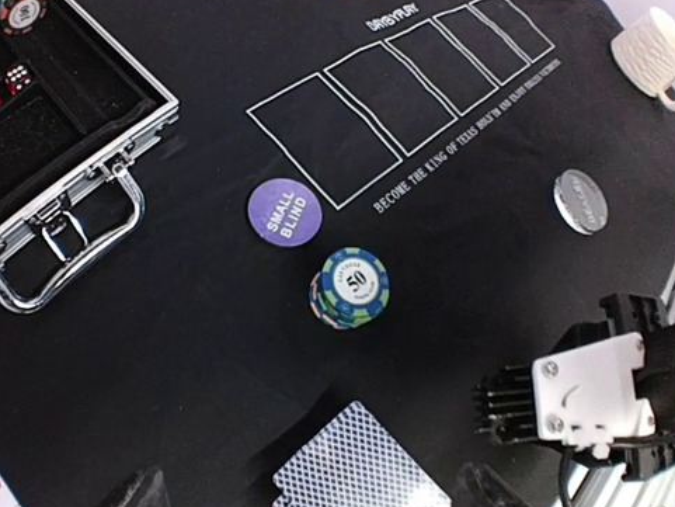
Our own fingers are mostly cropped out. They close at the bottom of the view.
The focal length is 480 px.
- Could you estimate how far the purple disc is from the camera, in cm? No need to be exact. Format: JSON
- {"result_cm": 30}
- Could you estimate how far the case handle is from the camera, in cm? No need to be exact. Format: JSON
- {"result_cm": 23}
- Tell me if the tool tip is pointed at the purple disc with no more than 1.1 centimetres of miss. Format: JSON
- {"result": false}
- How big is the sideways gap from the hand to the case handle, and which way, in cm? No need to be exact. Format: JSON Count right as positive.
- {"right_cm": -16}
